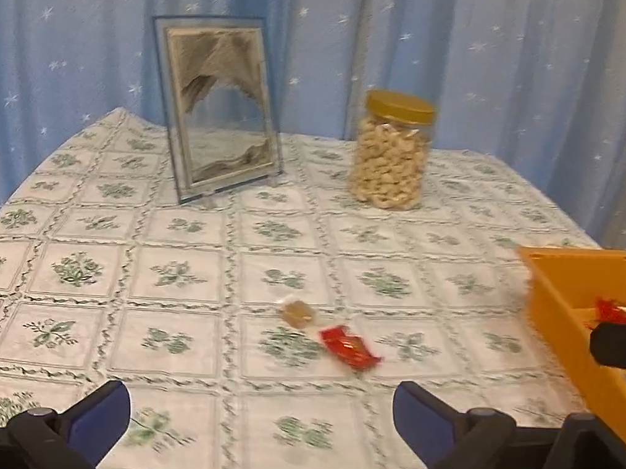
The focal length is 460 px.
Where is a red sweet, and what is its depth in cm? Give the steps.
Pixel: (344, 346)
Endpoints: (325, 329), (373, 365)
Size in pixels = √((373 - 325)² + (365 - 329)²) = 60 px
True size ≈ 4.8 cm
Distance = focal length × true size / size in pixels = 460 × 4.8 / 60 = 36.8 cm
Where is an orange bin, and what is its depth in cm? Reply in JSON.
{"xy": [567, 278], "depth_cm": 41.5}
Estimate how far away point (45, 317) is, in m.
0.365
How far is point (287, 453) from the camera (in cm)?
28.4
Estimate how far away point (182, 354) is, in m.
0.349
